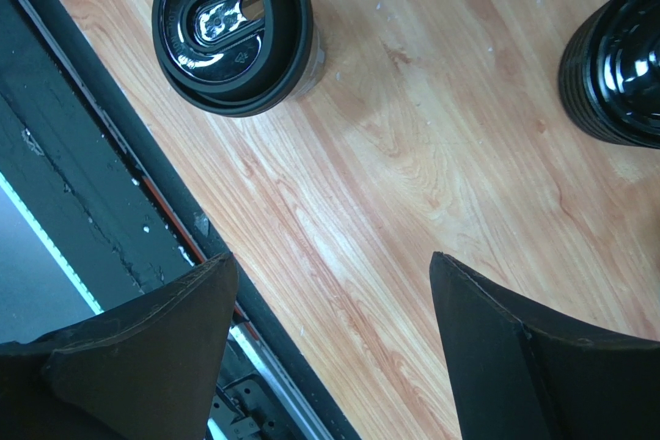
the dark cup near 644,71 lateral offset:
15.6 cm right
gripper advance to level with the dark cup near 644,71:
10.0 cm
